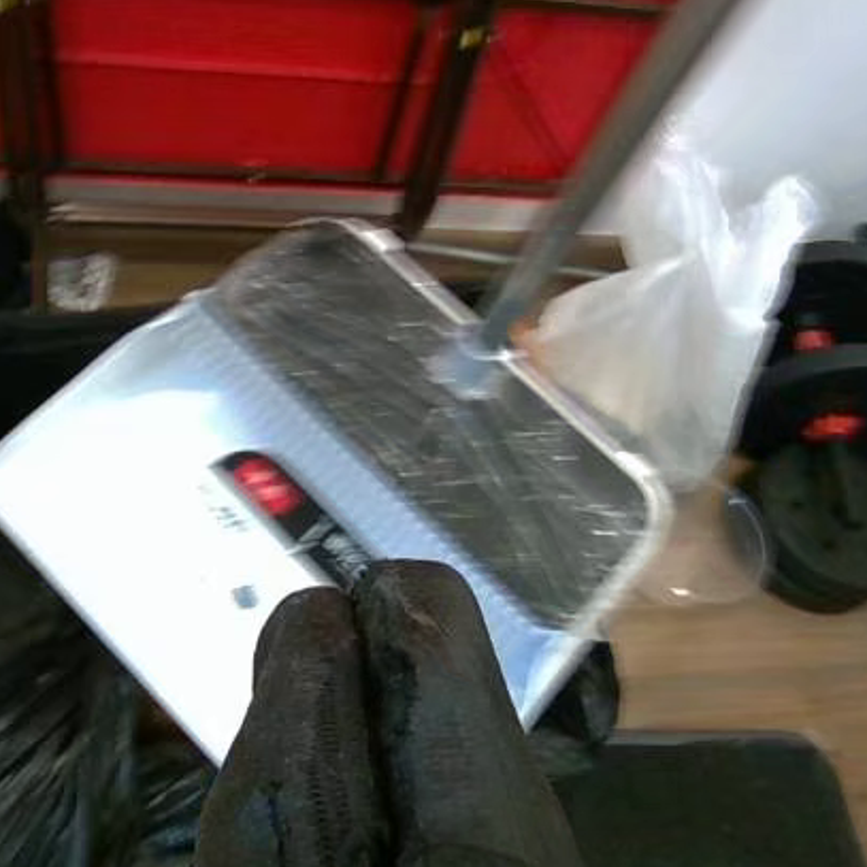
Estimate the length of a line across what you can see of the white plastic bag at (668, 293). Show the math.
Real span ≈ 28.5 cm
Opposite edges: (618, 422), (717, 172)
Span in the image = √((717 − 618)² + (422 − 172)²) = 269 px
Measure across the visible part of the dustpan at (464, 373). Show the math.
Real span ≈ 20.6 cm
Opposite edges: (364, 224), (616, 601)
Span in the image = √((616 − 364)² + (601 − 224)²) = 453 px
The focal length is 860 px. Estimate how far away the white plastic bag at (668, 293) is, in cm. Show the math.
Distance = focal length × real span ÷ span in the image = 860 × 28.5 ÷ 269 = 91.1 cm
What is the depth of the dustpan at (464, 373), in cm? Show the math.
Distance = focal length × real span ÷ span in the image = 860 × 20.6 ÷ 453 = 39.1 cm
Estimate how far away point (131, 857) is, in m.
0.595
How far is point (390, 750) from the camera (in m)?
0.068
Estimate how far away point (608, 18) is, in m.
0.801
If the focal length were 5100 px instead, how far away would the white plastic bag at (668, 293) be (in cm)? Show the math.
Distance = focal length × real span ÷ span in the image = 5100 × 28.5 ÷ 269 = 540.3 cm
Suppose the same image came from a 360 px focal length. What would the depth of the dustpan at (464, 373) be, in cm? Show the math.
Distance = focal length × real span ÷ span in the image = 360 × 20.6 ÷ 453 = 16.4 cm
